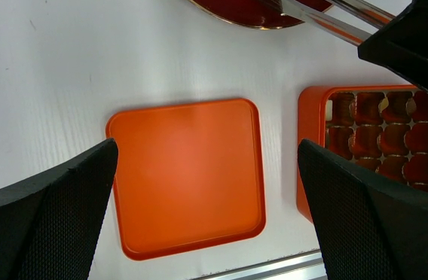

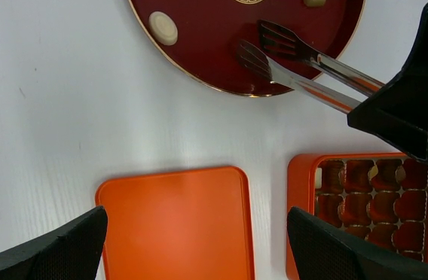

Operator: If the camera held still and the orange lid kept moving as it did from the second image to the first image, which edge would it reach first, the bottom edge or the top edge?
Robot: The top edge
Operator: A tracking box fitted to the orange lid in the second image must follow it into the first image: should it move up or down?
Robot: Up
